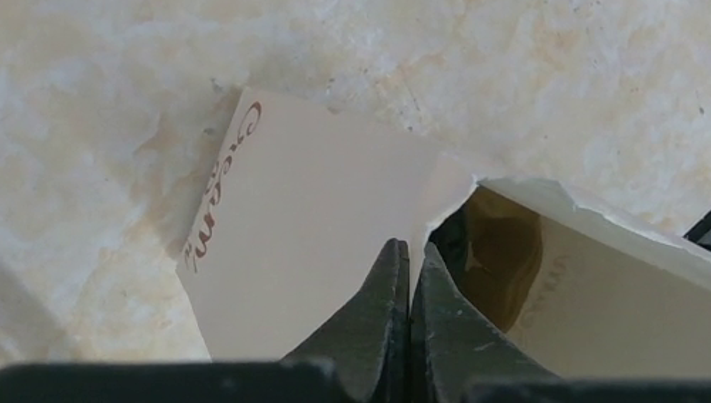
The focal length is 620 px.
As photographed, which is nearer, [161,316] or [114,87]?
[114,87]

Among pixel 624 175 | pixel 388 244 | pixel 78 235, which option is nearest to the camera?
pixel 388 244

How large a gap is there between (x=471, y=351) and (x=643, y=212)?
45.5 centimetres

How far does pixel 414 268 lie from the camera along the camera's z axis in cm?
12.7

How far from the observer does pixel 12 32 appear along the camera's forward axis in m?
0.314

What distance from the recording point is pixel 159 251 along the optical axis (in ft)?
1.179

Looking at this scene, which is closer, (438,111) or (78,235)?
(78,235)

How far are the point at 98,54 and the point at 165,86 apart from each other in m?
0.036

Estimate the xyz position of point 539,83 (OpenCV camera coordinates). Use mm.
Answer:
(131, -84, 424)

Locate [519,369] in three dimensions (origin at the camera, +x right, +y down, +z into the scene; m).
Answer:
(0.022, 0.022, 0.080)

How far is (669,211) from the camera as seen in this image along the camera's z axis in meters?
0.491

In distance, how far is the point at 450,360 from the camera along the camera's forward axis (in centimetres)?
7.9

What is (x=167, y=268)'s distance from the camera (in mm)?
363

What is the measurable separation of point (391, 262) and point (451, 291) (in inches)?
0.80

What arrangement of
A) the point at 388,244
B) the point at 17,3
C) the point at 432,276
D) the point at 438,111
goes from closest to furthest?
the point at 432,276, the point at 388,244, the point at 17,3, the point at 438,111

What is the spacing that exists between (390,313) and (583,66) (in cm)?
39.1

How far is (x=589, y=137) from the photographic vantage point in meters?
0.448

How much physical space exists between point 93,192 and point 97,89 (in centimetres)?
5.5

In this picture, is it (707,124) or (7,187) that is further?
(707,124)

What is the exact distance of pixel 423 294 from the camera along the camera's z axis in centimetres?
10.9

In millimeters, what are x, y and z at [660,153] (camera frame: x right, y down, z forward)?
(248, -39, 476)

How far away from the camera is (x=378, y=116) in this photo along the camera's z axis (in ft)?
1.273
